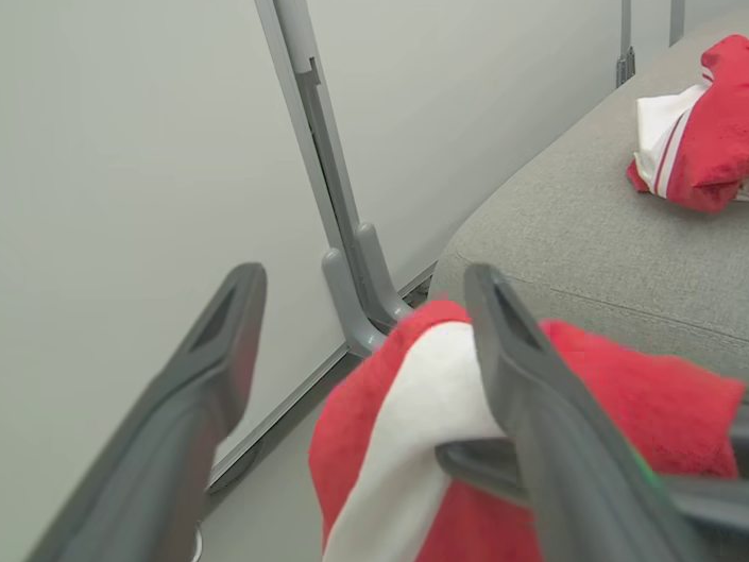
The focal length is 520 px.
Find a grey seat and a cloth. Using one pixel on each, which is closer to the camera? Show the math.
Grey seat: pixel (623, 265), depth ≈ 41.5 cm
Cloth: pixel (746, 139), depth ≈ 37.7 cm
Depths: 37.7 < 41.5
Closer to the camera: cloth
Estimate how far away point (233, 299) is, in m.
0.096
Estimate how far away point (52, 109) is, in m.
0.465
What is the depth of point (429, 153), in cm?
89.6
